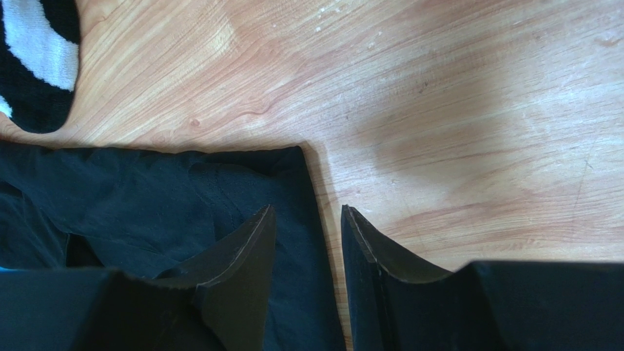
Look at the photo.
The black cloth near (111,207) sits 0.23 m from the gripper's fingertips.
